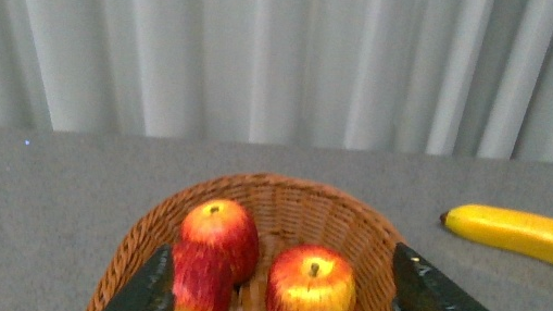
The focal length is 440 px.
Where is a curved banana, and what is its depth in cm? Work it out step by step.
Location: (552, 240)
Opposite edges: (511, 250), (524, 211)
Apparent size = sqrt((524 - 511)**2 + (250 - 211)**2) = 41 px
Actual size ~ 4.2 cm
Depth = focal length * actual size / apparent size = 440 * 4.2 / 41 = 45.1 cm
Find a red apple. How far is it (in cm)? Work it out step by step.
Location: (221, 223)
Opposite edges: (195, 208), (256, 260)
Apparent size = sqrt((256 - 195)**2 + (260 - 208)**2) = 80 px
Actual size ~ 6.9 cm
Depth = focal length * actual size / apparent size = 440 * 6.9 / 80 = 38.0 cm
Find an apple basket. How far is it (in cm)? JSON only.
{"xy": [293, 210], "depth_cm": 43.1}
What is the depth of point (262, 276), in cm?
39.3
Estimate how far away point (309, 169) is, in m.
0.591
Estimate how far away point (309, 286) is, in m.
0.303
